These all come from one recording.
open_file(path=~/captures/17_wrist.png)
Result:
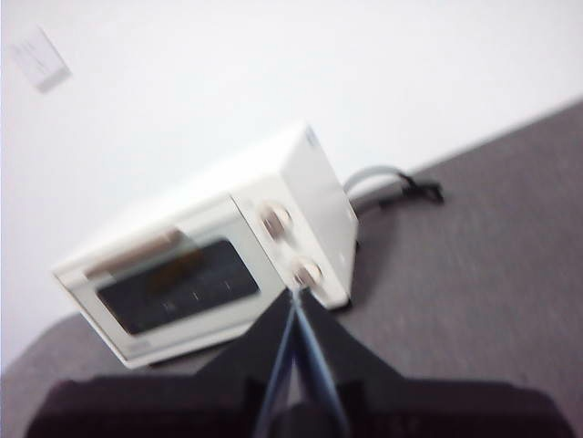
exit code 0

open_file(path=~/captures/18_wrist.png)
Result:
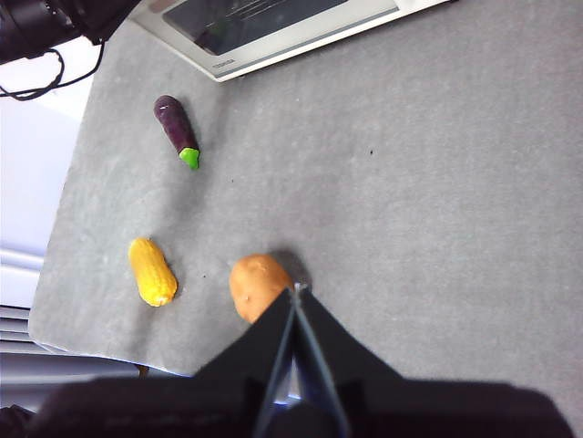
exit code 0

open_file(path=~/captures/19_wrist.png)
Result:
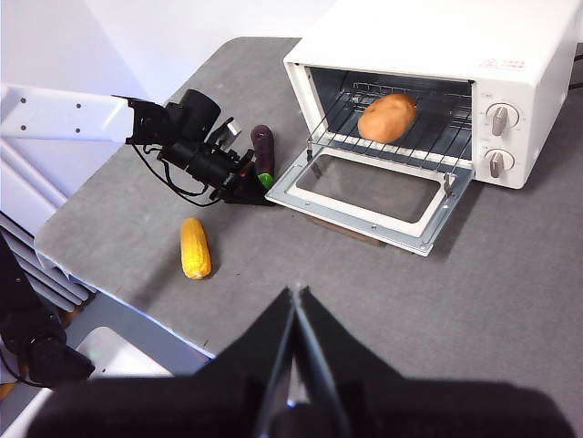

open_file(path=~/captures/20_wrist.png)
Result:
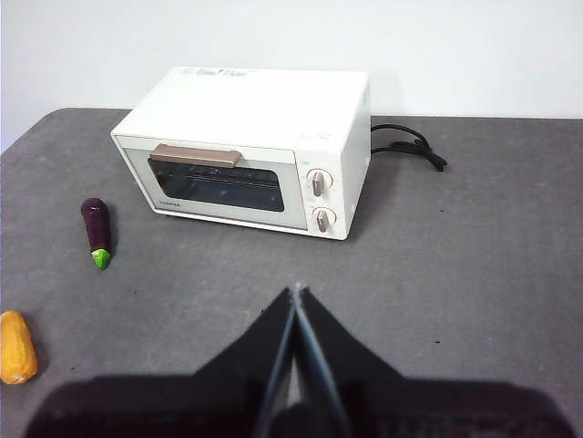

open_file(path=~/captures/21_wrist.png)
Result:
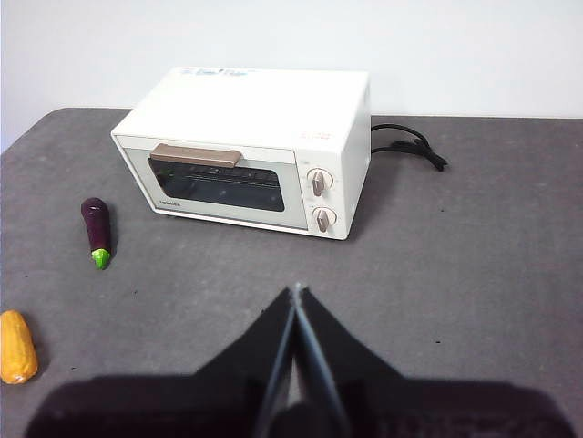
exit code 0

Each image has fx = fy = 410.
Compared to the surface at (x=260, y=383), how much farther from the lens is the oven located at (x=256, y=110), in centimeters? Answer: 54.6
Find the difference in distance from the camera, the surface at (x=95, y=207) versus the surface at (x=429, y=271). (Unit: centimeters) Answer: 13.7
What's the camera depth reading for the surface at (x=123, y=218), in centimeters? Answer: 79.0
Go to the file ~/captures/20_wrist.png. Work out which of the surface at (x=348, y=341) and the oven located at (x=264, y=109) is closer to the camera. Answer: surface at (x=348, y=341)
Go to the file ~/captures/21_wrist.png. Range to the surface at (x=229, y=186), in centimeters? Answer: 64.6
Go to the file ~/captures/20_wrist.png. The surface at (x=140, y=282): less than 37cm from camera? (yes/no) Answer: No.
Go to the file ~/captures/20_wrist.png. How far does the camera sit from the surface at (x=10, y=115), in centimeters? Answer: 119.4
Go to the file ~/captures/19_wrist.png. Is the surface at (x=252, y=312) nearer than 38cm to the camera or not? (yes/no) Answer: No.
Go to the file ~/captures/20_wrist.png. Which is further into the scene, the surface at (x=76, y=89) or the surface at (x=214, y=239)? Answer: surface at (x=76, y=89)
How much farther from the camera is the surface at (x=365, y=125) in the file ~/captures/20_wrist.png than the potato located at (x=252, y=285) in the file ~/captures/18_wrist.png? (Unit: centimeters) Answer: 25.2
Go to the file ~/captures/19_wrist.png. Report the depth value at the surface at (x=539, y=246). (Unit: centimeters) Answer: 54.8
